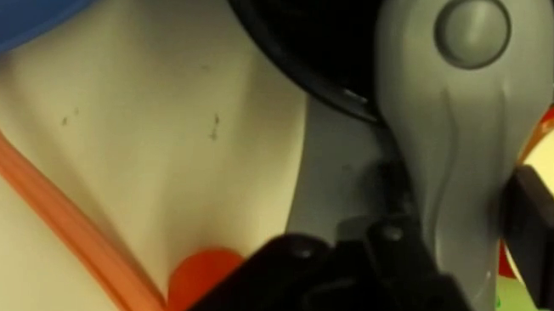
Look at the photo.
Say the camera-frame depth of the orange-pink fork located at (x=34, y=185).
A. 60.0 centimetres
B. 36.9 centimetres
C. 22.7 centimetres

C. 22.7 centimetres

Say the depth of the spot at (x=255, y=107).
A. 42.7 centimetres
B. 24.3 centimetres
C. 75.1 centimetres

B. 24.3 centimetres

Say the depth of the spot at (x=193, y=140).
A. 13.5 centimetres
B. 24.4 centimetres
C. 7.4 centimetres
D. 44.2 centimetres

B. 24.4 centimetres

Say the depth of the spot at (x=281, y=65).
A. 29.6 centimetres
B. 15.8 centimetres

B. 15.8 centimetres

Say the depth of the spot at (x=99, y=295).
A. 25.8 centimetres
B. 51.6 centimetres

A. 25.8 centimetres

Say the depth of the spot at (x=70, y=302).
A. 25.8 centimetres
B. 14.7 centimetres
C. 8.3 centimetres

A. 25.8 centimetres

